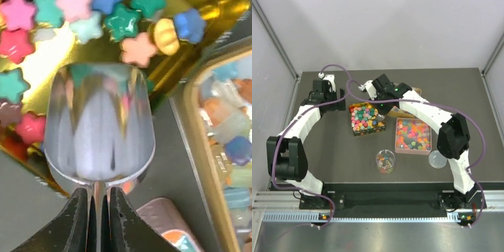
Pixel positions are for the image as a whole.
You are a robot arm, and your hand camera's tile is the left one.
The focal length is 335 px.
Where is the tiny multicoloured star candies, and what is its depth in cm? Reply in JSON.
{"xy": [18, 12], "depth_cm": 21.7}
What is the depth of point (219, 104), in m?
0.251
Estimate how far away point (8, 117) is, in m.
0.240
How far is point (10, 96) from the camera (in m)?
0.233
